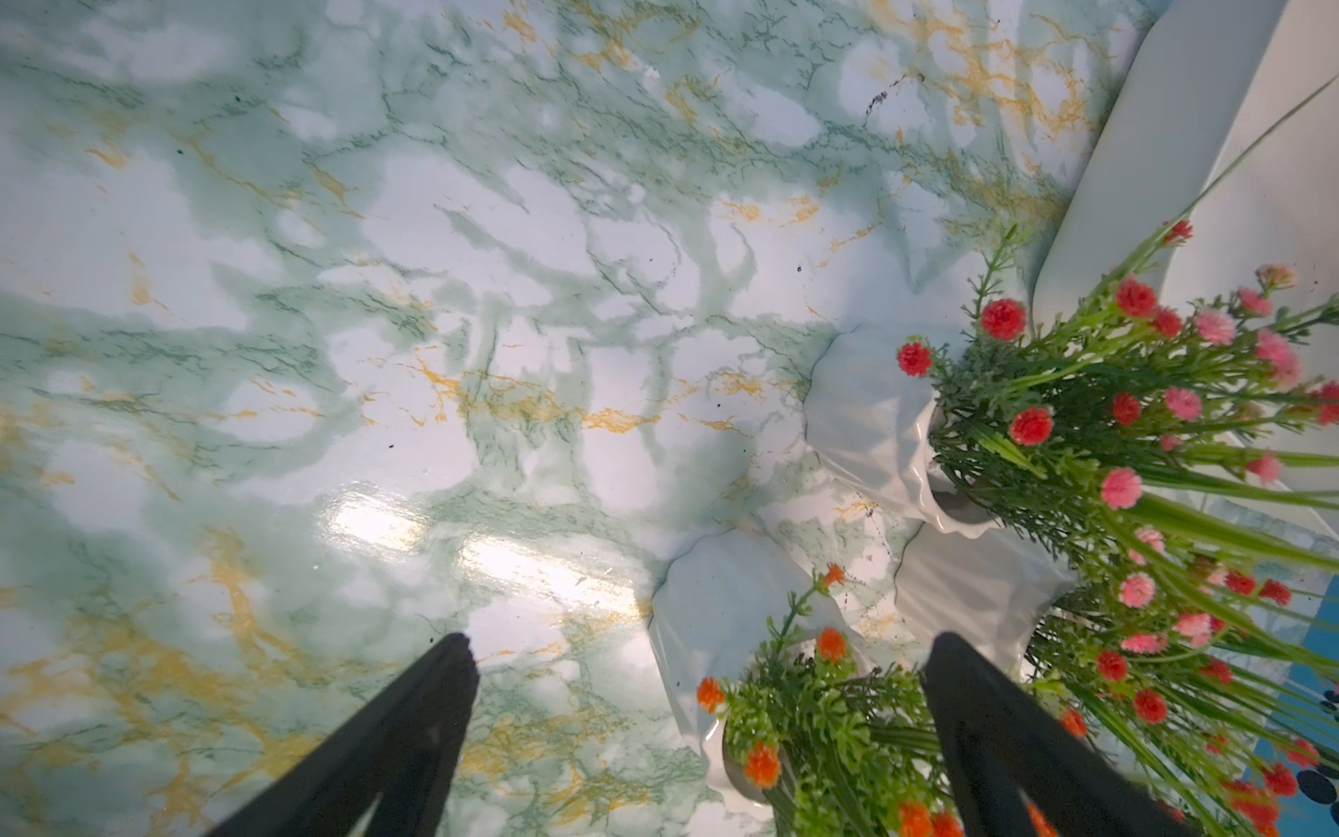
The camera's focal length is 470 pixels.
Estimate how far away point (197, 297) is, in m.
0.17
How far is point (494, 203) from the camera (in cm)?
19.8
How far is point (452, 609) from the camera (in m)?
0.22
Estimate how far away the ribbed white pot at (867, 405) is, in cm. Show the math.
Physical span: about 9.4 cm
Edges: (835, 340), (920, 519)
Span in the image = sqrt((920 - 835)^2 + (519 - 340)^2) = 198 px
Distance = focal length * physical span / span in the image = 470 * 9.4 / 198 = 22.3 cm
